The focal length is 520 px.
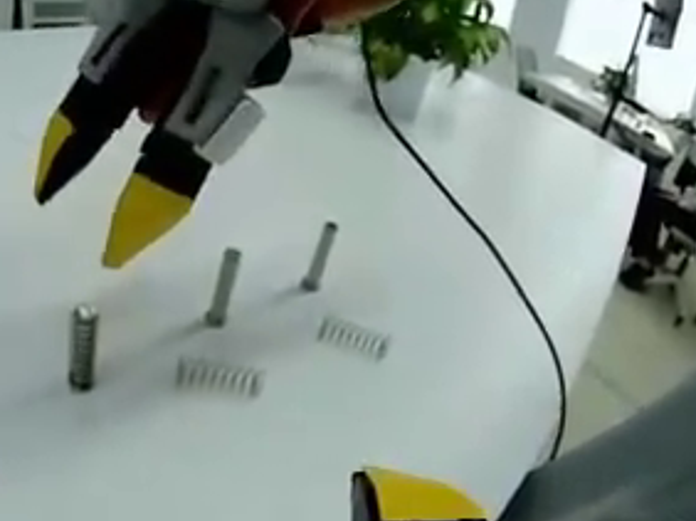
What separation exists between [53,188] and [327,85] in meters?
0.909

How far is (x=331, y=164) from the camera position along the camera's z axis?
67.4 centimetres

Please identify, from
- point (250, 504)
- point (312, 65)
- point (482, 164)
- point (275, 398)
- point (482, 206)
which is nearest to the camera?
point (250, 504)

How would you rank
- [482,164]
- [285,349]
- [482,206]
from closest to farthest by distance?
[285,349], [482,206], [482,164]

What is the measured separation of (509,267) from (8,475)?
52.6 centimetres

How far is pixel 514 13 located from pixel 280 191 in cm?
556.5

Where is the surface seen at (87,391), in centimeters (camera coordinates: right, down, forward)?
(-14.5, 7.8, 26.7)

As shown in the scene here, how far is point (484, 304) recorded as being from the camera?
1.635 feet

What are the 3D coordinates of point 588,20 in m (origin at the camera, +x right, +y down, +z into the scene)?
(2.698, -2.318, 4.655)

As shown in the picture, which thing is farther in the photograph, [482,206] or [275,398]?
[482,206]

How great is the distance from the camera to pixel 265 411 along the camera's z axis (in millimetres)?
306

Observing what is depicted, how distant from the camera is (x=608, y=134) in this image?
291.0cm

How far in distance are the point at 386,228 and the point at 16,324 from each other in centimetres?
38.8

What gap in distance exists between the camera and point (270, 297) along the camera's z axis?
1.318ft

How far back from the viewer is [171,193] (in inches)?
8.47

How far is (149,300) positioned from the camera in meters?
0.351

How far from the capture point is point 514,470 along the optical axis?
1.091 ft

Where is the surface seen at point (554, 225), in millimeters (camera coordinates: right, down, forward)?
(321, -47, 758)

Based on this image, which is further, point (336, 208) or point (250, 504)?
point (336, 208)

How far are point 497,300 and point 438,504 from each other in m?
0.439

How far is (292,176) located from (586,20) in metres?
5.387

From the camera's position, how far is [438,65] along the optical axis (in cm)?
96.1

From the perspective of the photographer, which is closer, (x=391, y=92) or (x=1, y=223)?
(x=1, y=223)
